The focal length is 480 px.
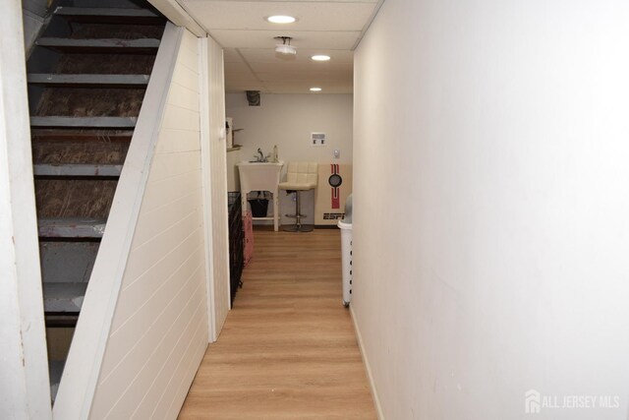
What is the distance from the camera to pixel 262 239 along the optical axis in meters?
6.91

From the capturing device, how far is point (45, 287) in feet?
6.10

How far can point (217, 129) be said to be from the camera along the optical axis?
3.65m

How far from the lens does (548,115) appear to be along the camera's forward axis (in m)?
0.81

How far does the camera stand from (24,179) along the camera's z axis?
1140 millimetres

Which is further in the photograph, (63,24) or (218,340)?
(218,340)

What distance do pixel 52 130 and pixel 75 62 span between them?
0.55m

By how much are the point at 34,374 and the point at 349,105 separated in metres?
7.04

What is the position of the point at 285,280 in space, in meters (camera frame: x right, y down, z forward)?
(-0.31, 0.75, 5.02)

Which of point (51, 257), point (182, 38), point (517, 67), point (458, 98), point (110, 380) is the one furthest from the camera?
point (182, 38)

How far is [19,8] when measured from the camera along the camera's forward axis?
115cm

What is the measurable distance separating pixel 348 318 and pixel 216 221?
4.58 feet

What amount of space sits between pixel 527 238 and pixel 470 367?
43cm

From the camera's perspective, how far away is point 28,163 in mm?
1157

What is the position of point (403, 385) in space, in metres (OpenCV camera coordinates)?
(0.36, 0.71, 1.92)

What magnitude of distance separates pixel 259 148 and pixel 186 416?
5678 mm

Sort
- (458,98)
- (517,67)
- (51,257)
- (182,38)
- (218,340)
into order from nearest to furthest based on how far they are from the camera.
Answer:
(517,67)
(458,98)
(51,257)
(182,38)
(218,340)

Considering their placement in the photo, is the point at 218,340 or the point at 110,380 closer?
the point at 110,380

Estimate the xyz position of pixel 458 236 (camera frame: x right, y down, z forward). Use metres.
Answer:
(0.38, 0.07, 1.25)

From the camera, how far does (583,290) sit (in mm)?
736

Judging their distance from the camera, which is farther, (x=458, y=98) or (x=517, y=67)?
(x=458, y=98)

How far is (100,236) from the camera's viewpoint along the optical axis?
75.2 inches

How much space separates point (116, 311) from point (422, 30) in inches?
55.4
